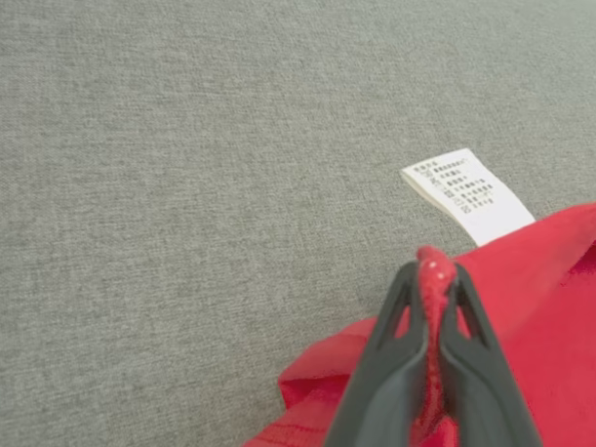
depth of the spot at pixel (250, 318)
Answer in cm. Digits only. 18
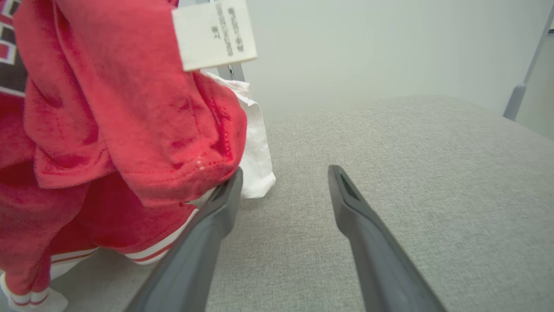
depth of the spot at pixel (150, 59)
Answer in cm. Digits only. 9
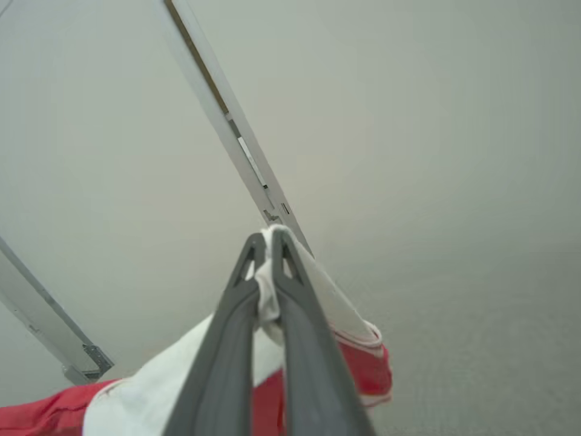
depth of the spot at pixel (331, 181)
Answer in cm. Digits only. 75
